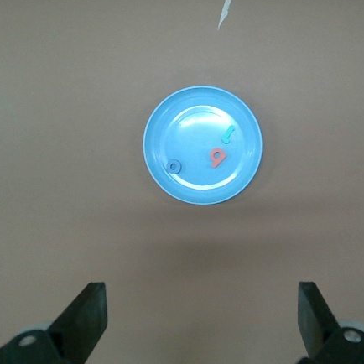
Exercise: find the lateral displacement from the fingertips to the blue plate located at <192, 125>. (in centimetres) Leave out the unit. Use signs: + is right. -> -4.4
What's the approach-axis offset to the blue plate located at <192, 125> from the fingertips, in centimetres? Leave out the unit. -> 40.0
